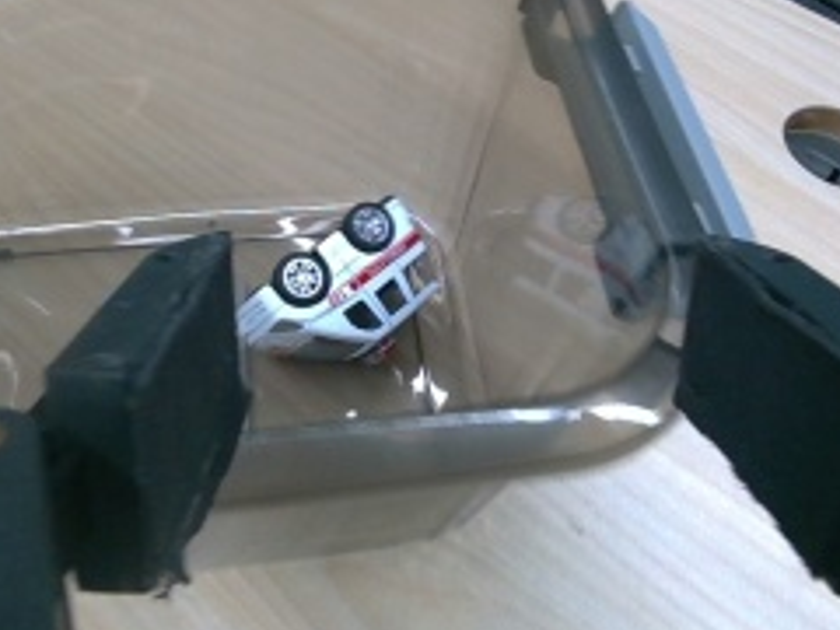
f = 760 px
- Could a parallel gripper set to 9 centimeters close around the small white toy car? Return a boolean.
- True
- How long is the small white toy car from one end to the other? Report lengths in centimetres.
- 5.9 centimeters.
